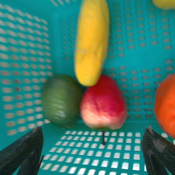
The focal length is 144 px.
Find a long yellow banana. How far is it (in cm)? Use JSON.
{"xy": [91, 40], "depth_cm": 17.7}
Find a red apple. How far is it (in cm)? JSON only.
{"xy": [103, 103], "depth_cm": 17.5}
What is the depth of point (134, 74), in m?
0.206
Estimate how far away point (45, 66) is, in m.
0.229
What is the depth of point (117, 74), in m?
0.214
